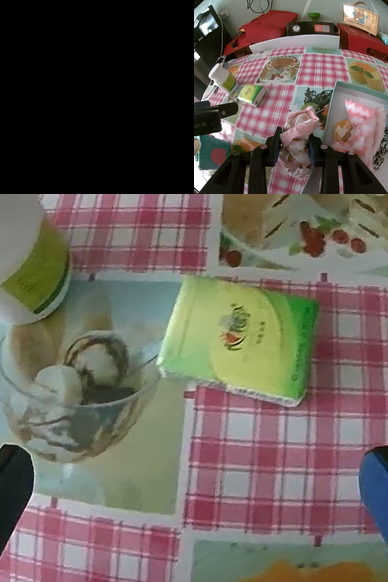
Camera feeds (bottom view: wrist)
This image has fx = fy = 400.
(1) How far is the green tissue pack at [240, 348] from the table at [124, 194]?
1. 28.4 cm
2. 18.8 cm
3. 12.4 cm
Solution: 3. 12.4 cm
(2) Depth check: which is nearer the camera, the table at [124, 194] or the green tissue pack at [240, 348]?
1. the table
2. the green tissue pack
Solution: 2. the green tissue pack
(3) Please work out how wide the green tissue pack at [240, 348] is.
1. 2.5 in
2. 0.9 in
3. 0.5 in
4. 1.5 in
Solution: 1. 2.5 in
